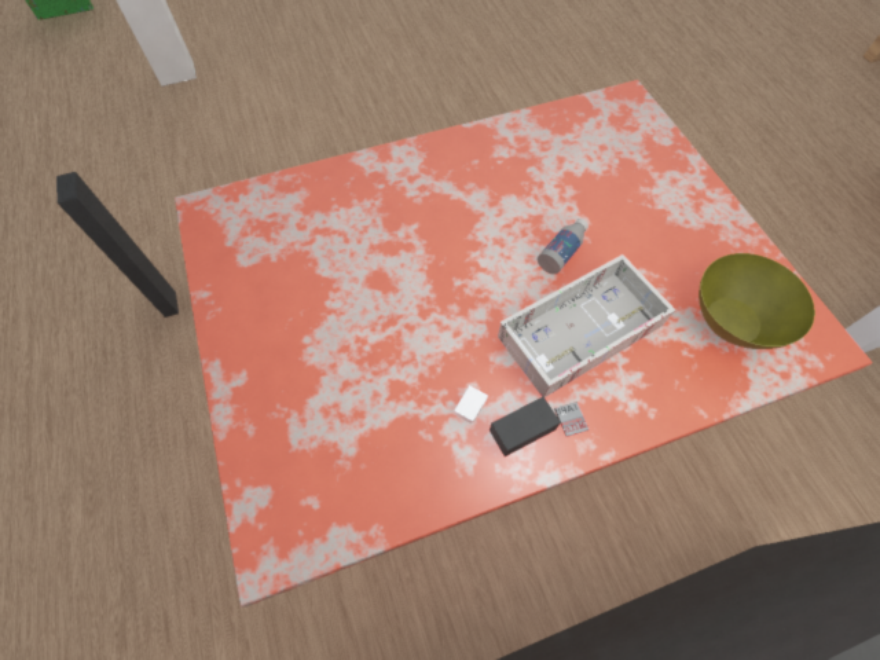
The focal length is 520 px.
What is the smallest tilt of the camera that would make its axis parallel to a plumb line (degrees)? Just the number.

28

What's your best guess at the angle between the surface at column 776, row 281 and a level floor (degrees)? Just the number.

64

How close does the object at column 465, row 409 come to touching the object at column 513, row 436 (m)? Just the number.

0.030

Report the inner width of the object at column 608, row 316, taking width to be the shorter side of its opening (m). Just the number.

0.130

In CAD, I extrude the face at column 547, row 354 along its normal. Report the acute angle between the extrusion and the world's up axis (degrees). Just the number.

0

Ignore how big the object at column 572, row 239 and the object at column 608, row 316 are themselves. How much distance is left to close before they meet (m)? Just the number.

0.047

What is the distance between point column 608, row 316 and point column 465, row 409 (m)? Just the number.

0.340

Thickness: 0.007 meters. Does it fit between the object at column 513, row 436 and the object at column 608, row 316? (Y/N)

Y

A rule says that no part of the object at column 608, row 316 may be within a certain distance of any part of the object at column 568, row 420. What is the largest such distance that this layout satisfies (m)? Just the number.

0.026

